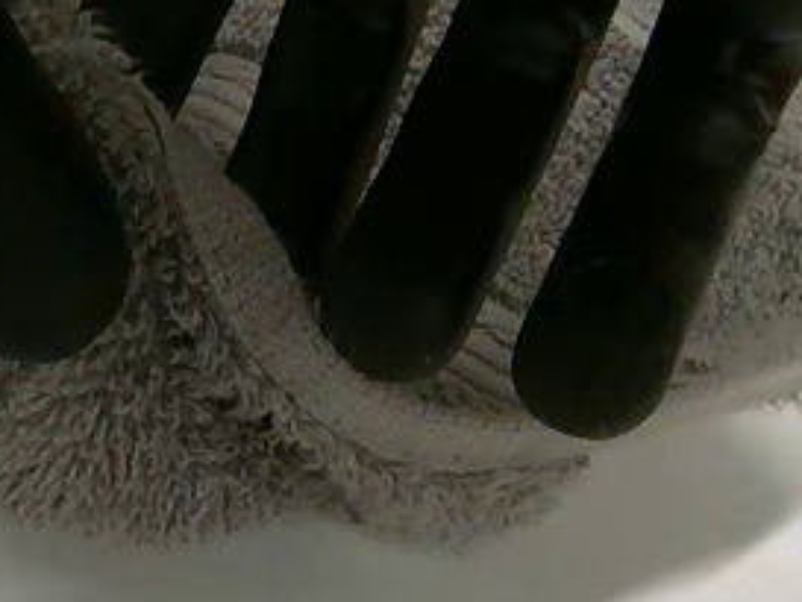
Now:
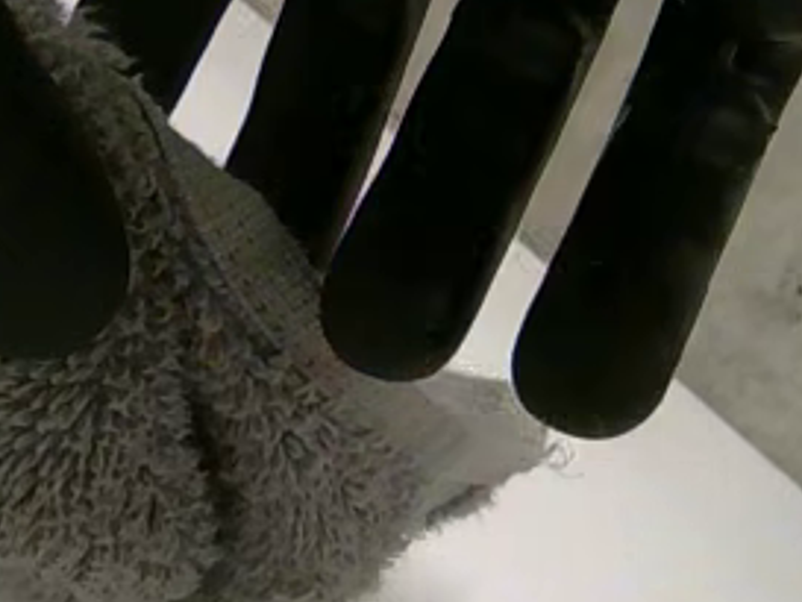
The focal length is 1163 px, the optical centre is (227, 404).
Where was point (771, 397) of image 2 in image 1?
out of view
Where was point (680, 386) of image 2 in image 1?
out of view
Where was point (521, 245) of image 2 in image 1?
out of view
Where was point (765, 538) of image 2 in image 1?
out of view
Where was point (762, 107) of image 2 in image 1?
on the gripper
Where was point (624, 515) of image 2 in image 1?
out of view
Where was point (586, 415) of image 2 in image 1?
on the gripper
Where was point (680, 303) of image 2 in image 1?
on the gripper
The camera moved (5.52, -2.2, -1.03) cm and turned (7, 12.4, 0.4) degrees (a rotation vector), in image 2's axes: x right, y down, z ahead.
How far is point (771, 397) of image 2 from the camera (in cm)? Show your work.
Match in image 1: out of view, so can't triangulate
Depth by eye ≈ 62.4 cm
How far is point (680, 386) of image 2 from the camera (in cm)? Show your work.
Match in image 1: out of view, so can't triangulate
Depth by eye ≈ 64.1 cm
